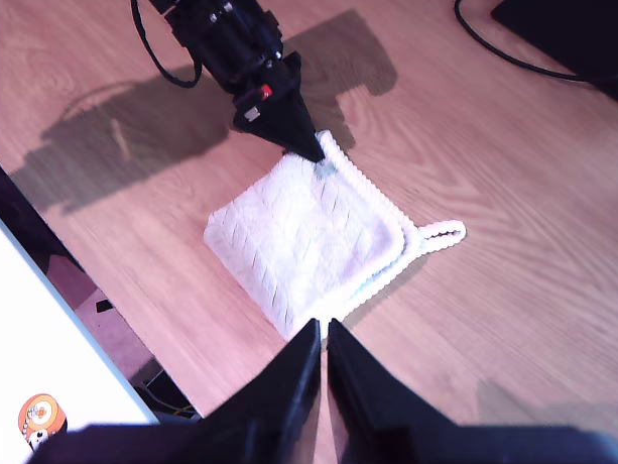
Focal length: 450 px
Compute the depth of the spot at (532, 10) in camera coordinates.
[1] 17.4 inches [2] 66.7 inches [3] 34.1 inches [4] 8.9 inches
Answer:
1
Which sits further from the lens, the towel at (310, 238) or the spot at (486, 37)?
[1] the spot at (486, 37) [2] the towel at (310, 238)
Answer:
1
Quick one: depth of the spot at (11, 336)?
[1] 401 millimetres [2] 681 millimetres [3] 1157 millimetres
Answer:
1
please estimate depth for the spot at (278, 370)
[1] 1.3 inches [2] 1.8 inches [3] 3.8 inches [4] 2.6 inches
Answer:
3
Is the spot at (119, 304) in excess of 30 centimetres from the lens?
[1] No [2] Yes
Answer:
2
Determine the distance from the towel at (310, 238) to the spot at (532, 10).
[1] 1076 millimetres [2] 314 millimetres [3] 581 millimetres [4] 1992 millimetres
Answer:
2
